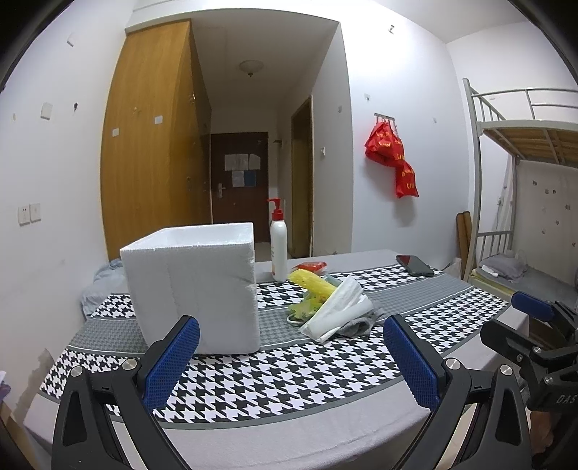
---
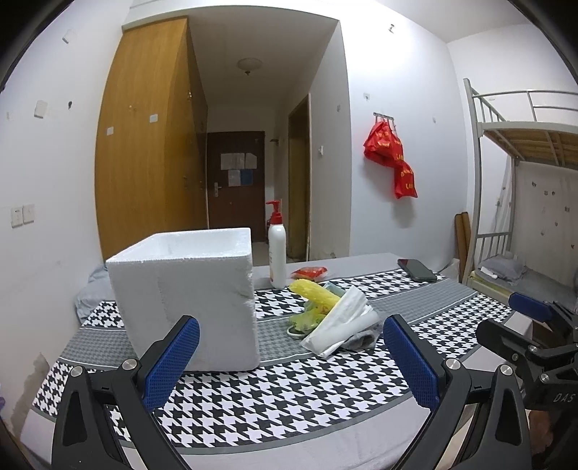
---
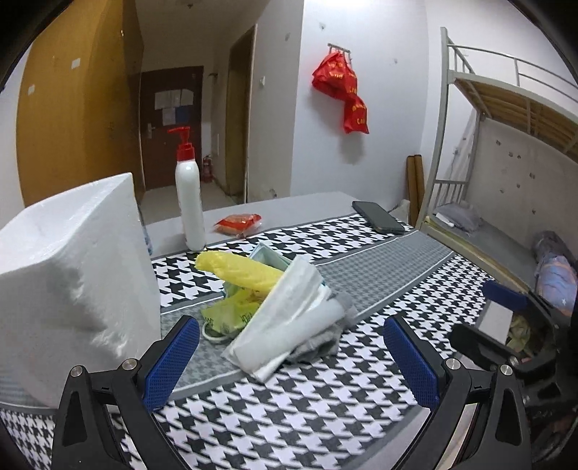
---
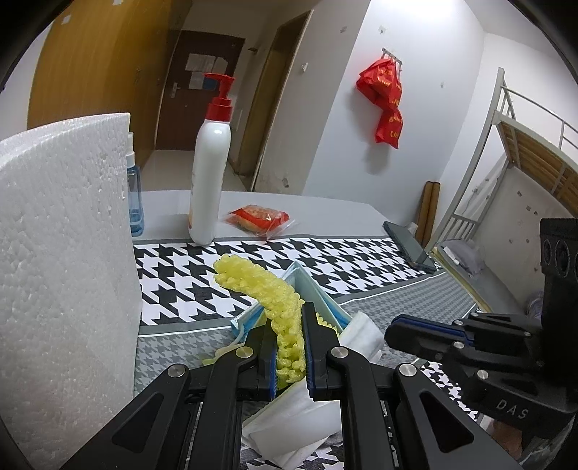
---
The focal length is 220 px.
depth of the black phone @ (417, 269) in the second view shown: 572 millimetres
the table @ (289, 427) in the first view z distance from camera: 174 millimetres
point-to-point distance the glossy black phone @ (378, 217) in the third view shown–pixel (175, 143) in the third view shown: 3646 millimetres
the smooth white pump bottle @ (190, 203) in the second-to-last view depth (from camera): 303 millimetres
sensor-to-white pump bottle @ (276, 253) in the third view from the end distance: 489 millimetres
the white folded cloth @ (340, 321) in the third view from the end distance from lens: 320 millimetres
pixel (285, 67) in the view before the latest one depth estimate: 1112 millimetres
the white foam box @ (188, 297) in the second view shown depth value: 218 millimetres
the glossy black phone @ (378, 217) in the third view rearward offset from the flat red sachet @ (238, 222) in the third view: 93 millimetres
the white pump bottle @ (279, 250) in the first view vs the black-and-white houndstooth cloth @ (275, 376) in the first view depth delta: 268 millimetres
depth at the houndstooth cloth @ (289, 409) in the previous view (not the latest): 155 millimetres
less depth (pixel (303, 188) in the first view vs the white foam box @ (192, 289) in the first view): the white foam box @ (192, 289) in the first view
